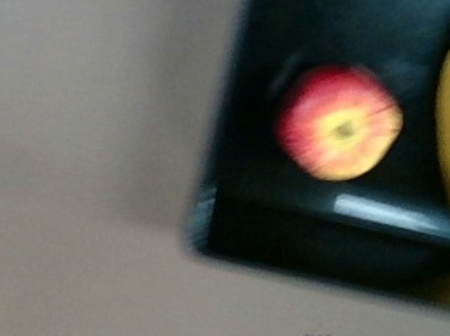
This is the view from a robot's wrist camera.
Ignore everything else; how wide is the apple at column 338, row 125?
About 0.068 m.
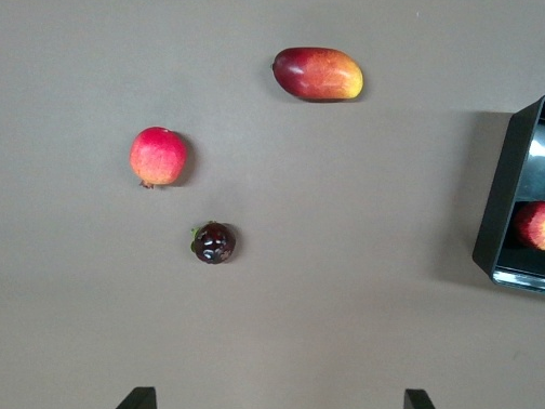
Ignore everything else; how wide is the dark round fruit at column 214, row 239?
About 0.058 m.
